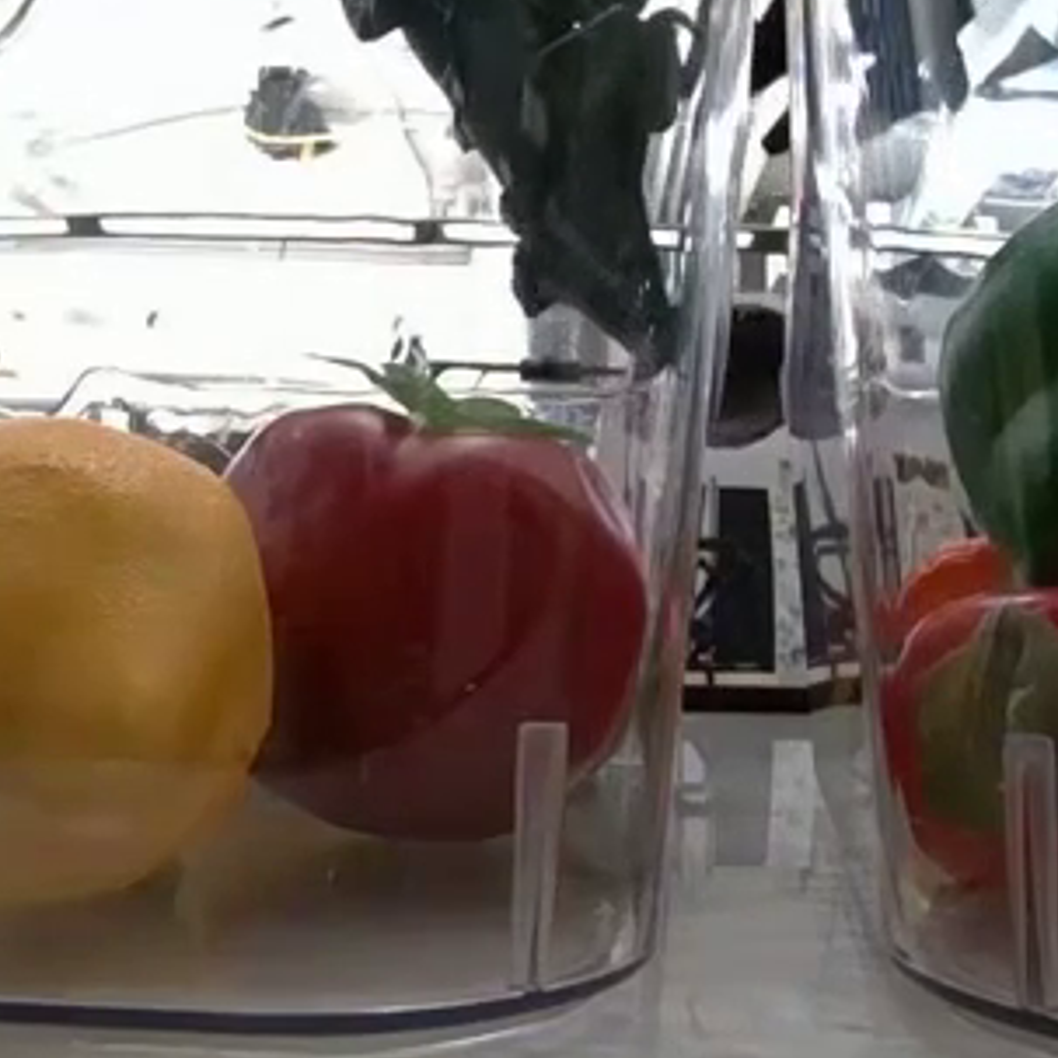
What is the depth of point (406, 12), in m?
0.485
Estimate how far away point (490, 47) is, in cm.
46.9
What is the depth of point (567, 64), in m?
0.396
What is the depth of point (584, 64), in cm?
39.6
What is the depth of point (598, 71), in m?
0.396
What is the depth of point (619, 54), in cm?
39.8
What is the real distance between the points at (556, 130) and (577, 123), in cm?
2.2
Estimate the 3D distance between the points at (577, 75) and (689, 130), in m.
0.139
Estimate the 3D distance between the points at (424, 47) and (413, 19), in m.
0.012
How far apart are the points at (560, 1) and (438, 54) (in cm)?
7.5
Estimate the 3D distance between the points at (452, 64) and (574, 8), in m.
0.078
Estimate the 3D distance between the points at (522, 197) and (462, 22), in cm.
7.3
